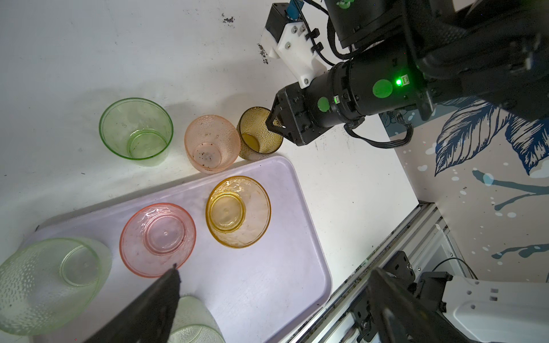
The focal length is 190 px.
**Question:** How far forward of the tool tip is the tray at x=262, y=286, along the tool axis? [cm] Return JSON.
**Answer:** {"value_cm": 14.3}

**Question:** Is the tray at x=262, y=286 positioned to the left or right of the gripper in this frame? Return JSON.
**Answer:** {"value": "left"}

